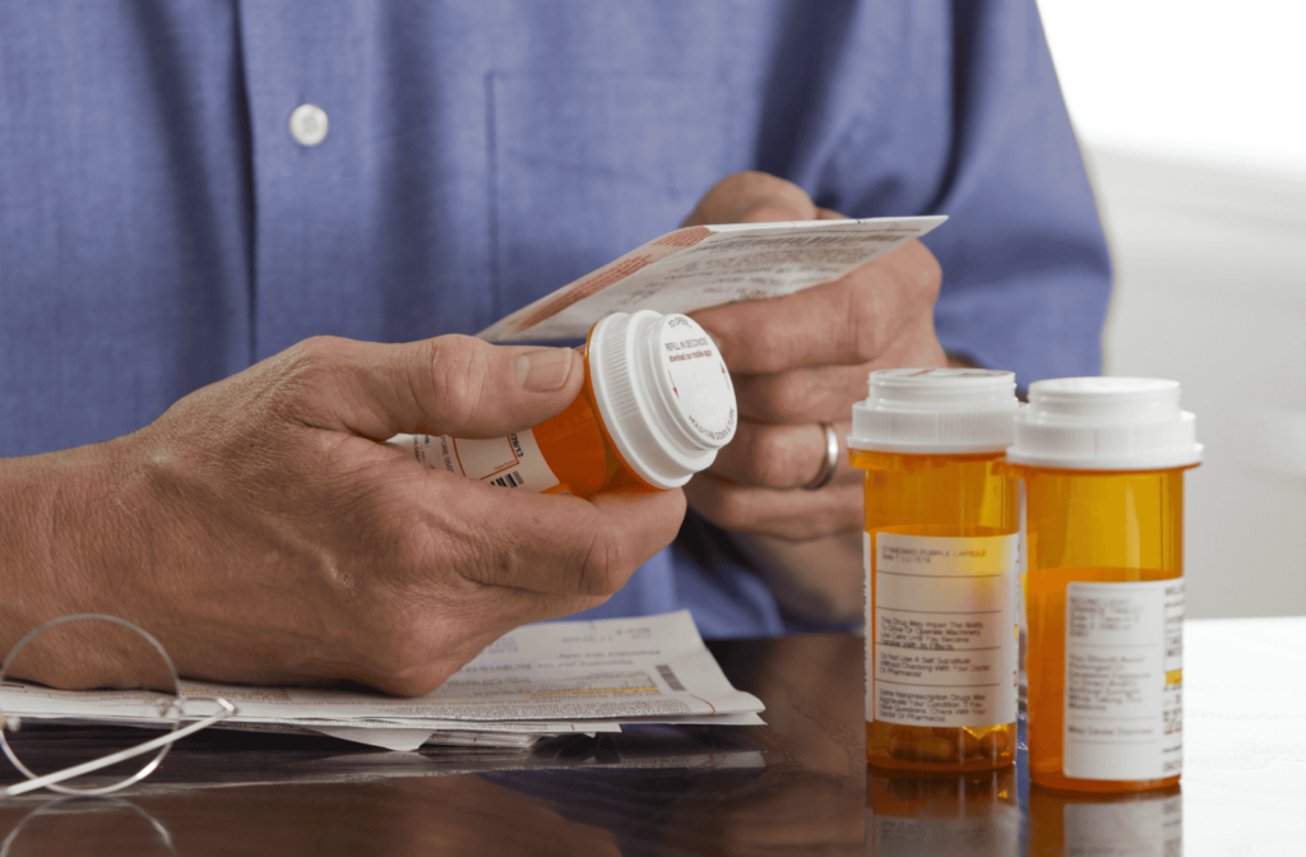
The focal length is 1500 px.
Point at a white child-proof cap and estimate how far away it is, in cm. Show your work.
Position in the image: (1105, 426)
Edges: (1017, 425), (1195, 426)
Size in pixels = √((1195 - 1017)² + (426 - 425)²) = 178 px
Real size ≈ 4.0 cm
Depth = focal length · real size / size in pixels = 1500 · 4.0 / 178 = 33.7 cm
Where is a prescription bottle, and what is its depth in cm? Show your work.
Position in the image: (1105, 578)
Edges: (1101, 378), (1105, 790)
Size in pixels = √((1105 - 1101)² + (790 - 378)²) = 412 px
Real size ≈ 9.4 cm
Depth = focal length · real size / size in pixels = 1500 · 9.4 / 412 = 34.2 cm
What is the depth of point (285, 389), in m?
0.396
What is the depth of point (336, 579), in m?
0.412
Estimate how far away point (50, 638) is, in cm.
42.6
